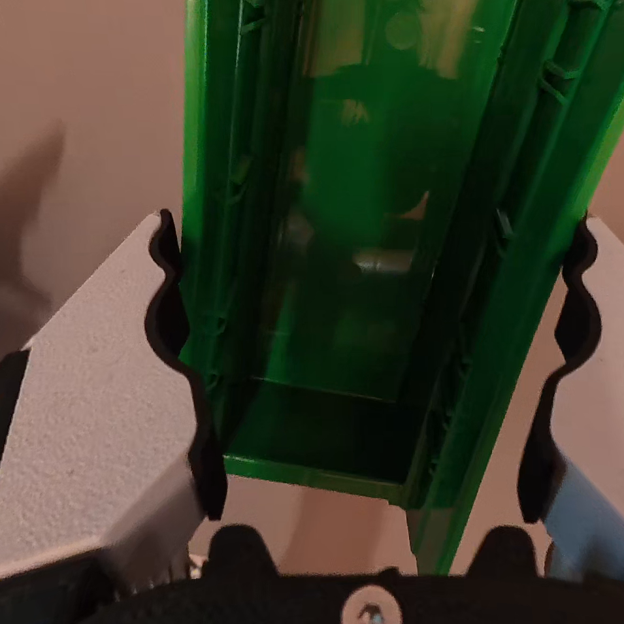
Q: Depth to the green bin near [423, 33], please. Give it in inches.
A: 6.6
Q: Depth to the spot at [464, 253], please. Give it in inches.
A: 7.1
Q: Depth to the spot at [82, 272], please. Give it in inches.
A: 11.6
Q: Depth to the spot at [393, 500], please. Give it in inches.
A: 9.3
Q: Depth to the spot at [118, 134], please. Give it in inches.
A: 9.8
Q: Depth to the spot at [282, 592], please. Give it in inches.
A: 2.2
